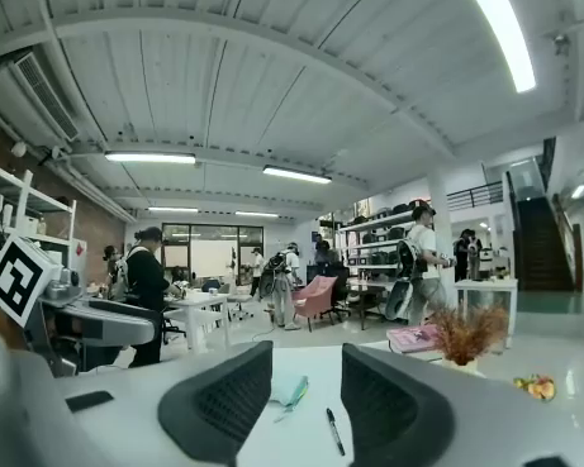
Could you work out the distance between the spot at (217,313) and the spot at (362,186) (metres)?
3.52
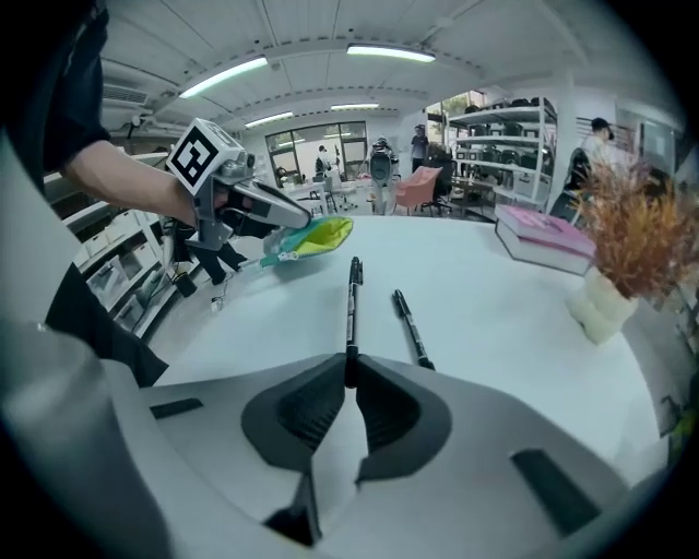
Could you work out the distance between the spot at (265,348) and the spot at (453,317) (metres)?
0.23
